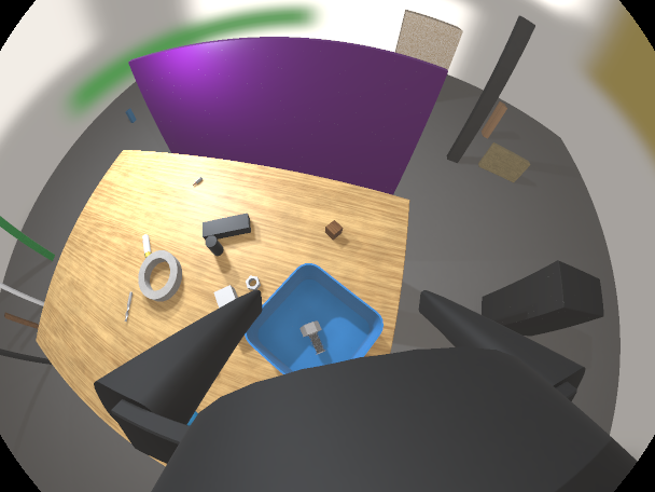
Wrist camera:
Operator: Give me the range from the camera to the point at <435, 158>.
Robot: 200.7 centimetres.
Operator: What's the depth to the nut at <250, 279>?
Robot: 45.1 centimetres.
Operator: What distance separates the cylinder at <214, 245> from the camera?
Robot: 43.8 centimetres.
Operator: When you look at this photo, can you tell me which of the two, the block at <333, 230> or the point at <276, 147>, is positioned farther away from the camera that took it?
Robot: The point at <276, 147>.
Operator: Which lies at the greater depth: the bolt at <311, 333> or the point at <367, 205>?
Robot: The point at <367, 205>.
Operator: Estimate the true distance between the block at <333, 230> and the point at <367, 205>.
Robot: 12.4 centimetres.
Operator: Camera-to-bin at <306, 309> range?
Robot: 44.1 centimetres.
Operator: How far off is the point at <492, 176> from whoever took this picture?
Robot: 200.6 centimetres.
